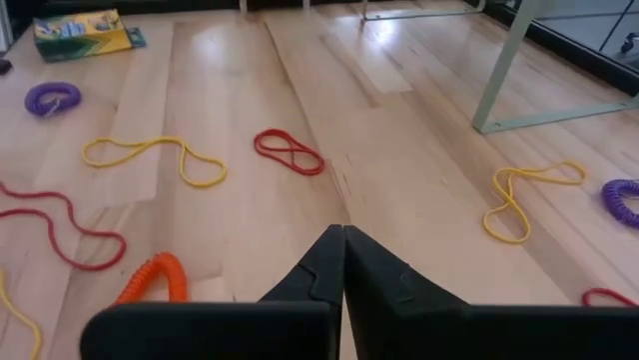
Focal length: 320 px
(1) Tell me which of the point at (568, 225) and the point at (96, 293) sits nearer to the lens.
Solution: point at (96, 293)
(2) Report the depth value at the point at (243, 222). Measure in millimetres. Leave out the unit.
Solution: 233
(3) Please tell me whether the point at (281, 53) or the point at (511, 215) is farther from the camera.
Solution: point at (281, 53)
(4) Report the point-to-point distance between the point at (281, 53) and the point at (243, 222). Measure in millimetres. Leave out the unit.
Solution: 278
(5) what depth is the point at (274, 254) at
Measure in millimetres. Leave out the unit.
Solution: 215
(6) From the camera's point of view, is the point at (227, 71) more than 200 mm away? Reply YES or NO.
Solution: YES
